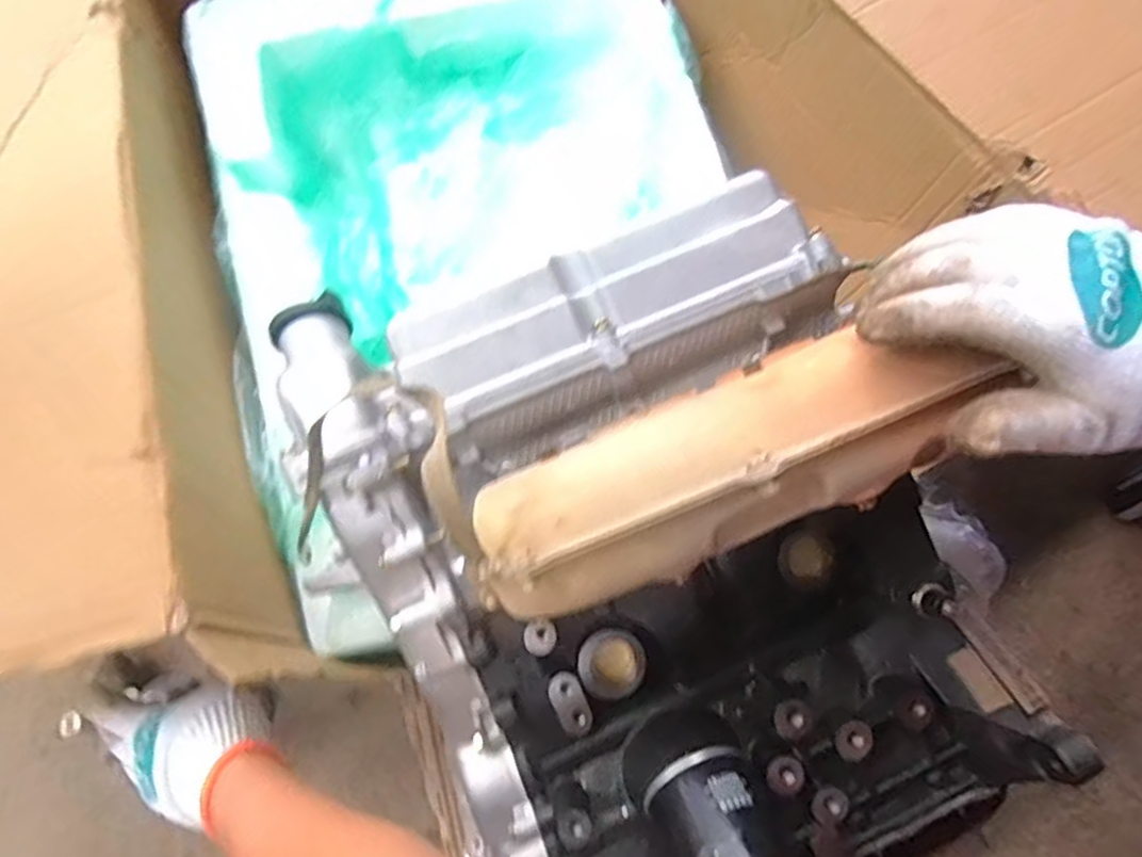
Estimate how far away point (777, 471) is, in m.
0.34
